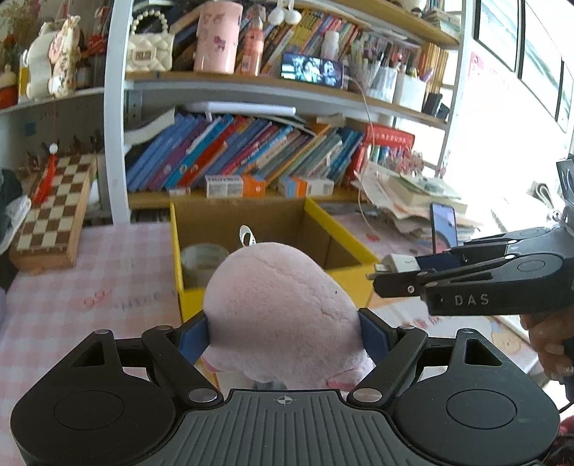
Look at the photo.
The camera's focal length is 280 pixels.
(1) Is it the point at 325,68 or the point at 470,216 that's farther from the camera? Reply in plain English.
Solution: Looking at the point at 325,68 and the point at 470,216, the one further back is the point at 470,216.
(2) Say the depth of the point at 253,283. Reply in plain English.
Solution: Seen from the camera, the point at 253,283 lies at a depth of 12.6 cm.
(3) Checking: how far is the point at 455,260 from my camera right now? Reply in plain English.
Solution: The range from the camera to the point at 455,260 is 20.0 cm.
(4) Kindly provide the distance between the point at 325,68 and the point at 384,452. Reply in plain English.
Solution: The distance from the point at 325,68 to the point at 384,452 is 70.5 cm.
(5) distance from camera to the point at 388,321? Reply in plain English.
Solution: The point at 388,321 appears at a camera distance of 40.5 cm.
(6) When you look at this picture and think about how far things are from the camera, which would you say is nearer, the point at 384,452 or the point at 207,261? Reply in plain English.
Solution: Between the point at 207,261 and the point at 384,452, the nearer to the camera turns out to be the point at 384,452.
